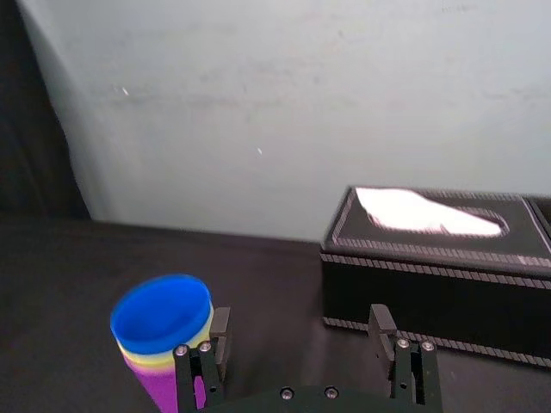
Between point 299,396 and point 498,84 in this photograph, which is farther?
point 498,84

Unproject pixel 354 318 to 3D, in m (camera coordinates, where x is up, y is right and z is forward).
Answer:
(-0.097, 0.068, 0.306)

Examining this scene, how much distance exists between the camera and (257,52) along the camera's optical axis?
624 mm

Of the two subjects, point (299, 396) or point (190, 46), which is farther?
point (190, 46)

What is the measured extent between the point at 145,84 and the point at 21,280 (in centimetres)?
47.3

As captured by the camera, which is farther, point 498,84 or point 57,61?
point 57,61

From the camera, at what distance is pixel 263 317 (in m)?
0.349

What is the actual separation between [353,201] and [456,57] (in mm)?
351

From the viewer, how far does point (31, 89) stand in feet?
2.385

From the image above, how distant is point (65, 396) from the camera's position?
0.289 m

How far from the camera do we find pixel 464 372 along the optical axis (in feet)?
0.887

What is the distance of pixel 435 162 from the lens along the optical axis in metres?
0.605

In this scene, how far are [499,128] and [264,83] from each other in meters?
0.414

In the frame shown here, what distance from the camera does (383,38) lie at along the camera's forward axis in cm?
54.4

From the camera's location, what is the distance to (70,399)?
0.935 ft

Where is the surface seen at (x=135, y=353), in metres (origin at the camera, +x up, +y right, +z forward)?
(-0.085, -0.086, 0.202)

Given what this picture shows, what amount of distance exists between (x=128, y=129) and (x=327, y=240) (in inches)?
27.53

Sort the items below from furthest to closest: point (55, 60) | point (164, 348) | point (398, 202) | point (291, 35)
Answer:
point (55, 60) → point (291, 35) → point (398, 202) → point (164, 348)

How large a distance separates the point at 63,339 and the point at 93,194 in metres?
0.715

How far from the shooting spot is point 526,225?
27.7 centimetres

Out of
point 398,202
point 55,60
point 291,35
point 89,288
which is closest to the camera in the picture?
point 398,202

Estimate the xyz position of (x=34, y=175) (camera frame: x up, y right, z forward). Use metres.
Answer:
(0.087, -0.592, 0.811)

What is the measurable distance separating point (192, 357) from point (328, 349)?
0.610 feet
